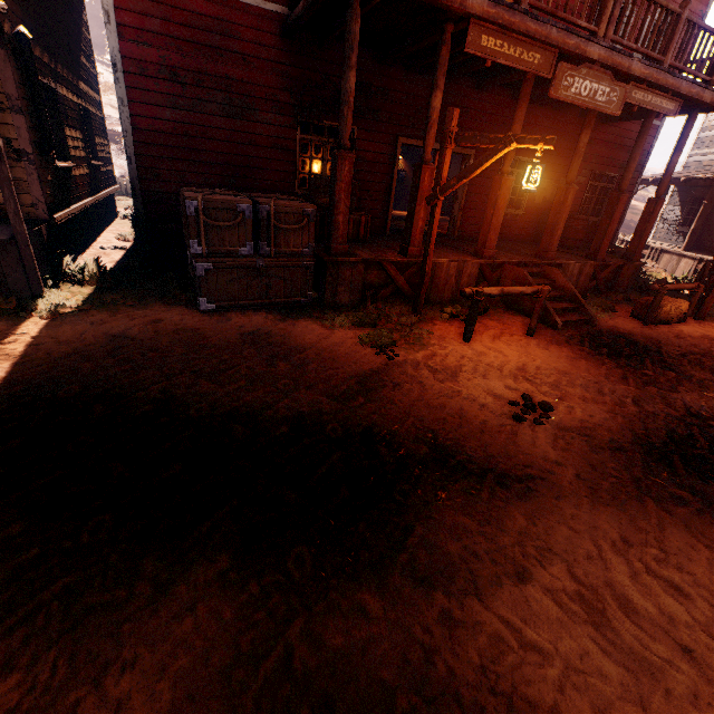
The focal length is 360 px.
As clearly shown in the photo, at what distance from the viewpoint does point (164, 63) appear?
6.50 meters

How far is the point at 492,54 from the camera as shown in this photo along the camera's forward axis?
567cm

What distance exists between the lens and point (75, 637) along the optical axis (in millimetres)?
1865

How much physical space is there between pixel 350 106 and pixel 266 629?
6564 millimetres

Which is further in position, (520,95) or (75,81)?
(75,81)

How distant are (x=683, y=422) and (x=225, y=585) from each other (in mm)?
5392

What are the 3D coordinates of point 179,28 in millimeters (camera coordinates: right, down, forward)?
(-3183, -5878, 6387)

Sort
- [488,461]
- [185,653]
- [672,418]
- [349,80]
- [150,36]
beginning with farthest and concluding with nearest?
1. [150,36]
2. [349,80]
3. [672,418]
4. [488,461]
5. [185,653]

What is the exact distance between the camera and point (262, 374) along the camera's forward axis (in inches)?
175

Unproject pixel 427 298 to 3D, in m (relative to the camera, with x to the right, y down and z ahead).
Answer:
(1.52, -1.26, 7.68)

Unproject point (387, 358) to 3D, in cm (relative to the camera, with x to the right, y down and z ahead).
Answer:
(45, 2, 518)

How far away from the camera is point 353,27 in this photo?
517 centimetres

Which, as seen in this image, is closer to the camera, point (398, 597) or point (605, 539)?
point (398, 597)

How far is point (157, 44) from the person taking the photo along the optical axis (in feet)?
20.9

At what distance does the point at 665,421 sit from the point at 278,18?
9.38m

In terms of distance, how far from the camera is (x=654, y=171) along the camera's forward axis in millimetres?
77188

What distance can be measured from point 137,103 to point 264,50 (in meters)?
2.64

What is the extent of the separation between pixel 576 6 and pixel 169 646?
968cm

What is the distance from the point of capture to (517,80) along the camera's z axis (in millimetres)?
8734

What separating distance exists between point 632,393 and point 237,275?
247 inches

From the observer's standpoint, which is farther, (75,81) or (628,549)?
(75,81)

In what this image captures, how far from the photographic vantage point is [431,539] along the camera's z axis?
260 centimetres

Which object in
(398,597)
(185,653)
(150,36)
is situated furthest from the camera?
(150,36)
